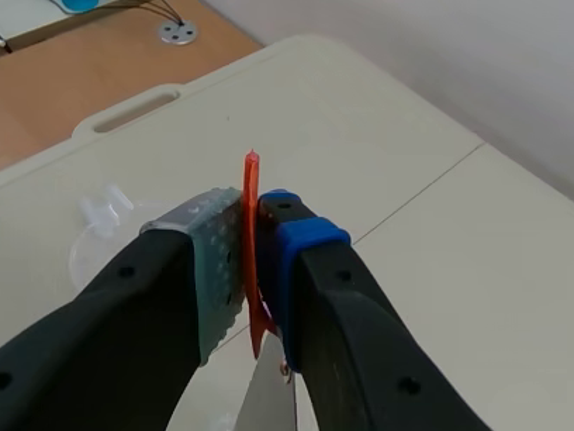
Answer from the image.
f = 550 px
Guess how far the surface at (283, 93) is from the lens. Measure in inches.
About 24.9 inches from the camera.
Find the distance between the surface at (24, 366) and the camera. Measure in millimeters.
The depth is 68 millimeters.
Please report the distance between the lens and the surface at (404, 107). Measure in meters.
It's 0.632 meters away.
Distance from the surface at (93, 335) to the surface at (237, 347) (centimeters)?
~38.1 centimeters
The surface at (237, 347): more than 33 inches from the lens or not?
no
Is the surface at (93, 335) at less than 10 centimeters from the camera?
yes
